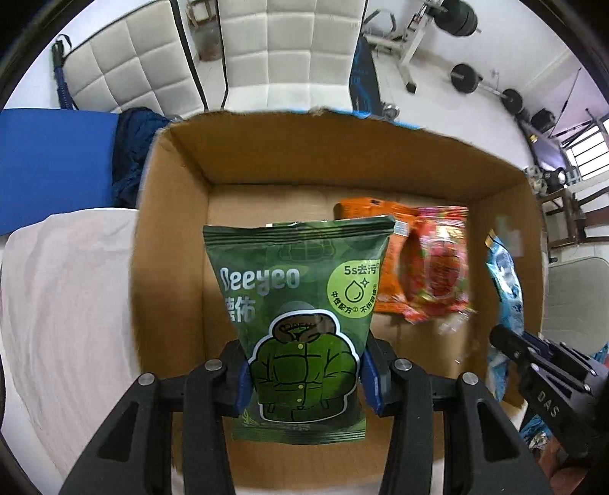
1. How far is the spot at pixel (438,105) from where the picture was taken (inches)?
43.5
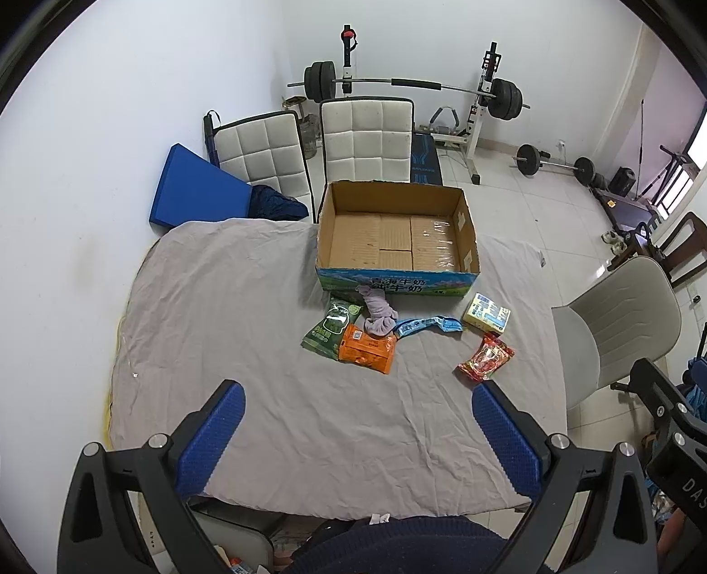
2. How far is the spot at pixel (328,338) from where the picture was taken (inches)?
20.5
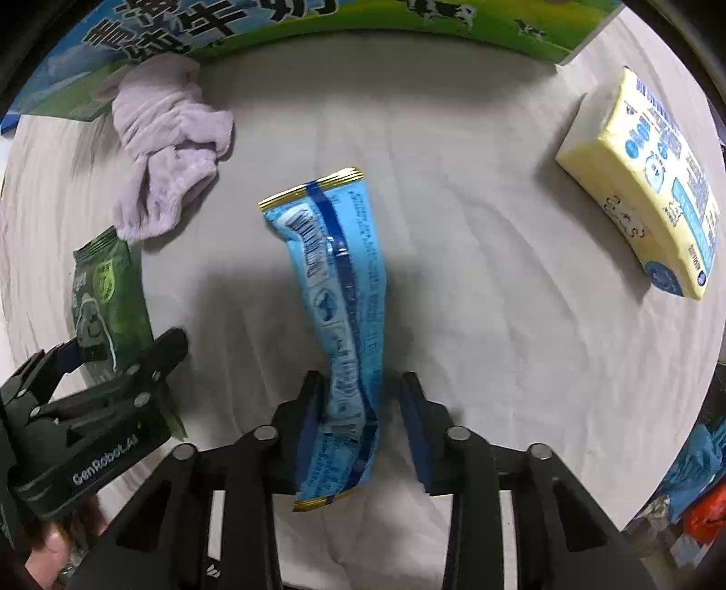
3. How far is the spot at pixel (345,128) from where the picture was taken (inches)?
4.5
